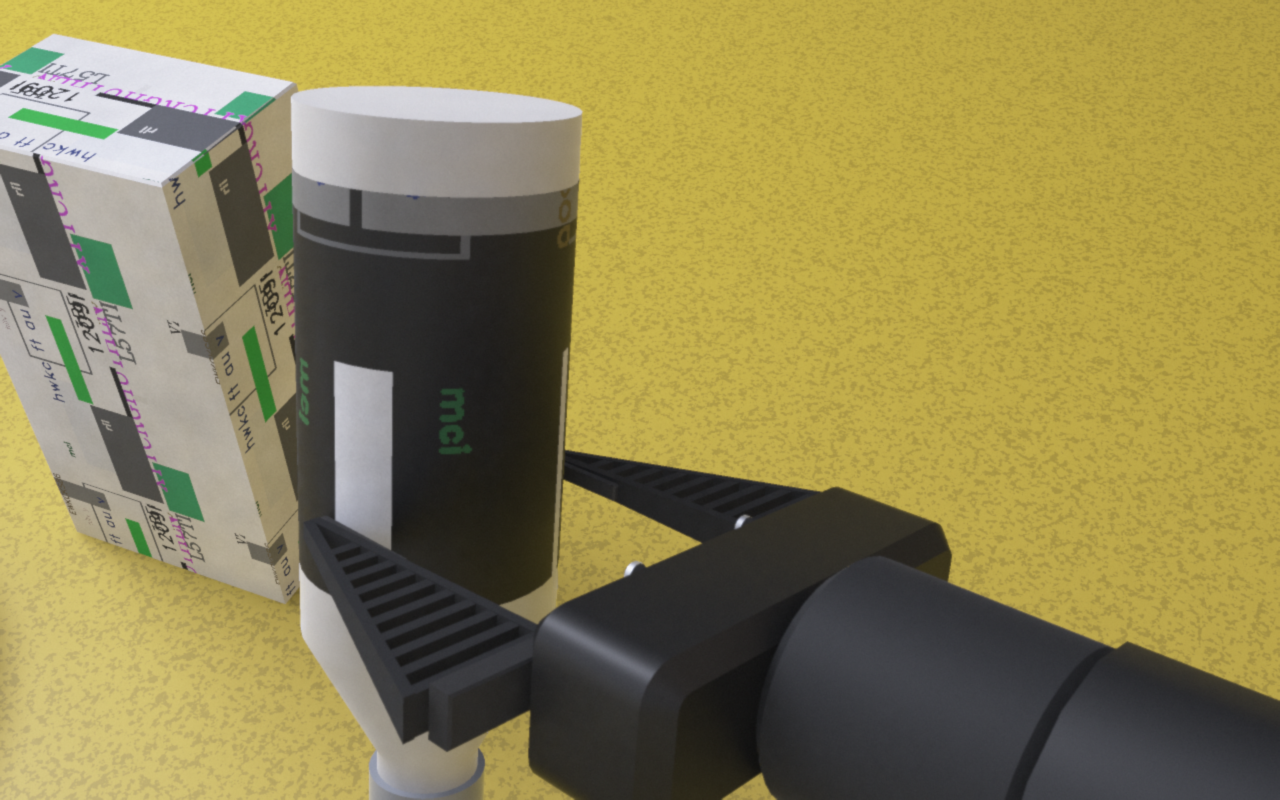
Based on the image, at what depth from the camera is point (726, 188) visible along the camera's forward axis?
2.179 feet

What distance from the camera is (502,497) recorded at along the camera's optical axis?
0.289 meters

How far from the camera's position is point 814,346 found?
565 millimetres

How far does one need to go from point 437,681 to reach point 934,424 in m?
0.343

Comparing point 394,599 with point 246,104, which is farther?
point 246,104

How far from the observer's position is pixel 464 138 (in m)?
0.258

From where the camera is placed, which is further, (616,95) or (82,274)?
(616,95)

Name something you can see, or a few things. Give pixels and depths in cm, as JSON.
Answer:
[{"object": "bottle", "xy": [432, 362], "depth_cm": 27.2}]

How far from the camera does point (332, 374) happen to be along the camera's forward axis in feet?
0.914

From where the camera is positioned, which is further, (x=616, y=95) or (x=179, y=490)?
(x=616, y=95)

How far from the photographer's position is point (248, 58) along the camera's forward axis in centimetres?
78.4

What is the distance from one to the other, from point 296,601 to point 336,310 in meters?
0.216

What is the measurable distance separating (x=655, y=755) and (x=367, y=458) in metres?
0.103

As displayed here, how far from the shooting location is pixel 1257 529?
48.0 centimetres

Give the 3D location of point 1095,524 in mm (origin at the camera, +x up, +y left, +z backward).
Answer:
(-46, -169, -483)

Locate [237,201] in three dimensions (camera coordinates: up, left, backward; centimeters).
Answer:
(5.8, 11.7, -37.9)

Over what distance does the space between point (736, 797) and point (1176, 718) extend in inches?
8.94

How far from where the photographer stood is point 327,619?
0.299 metres
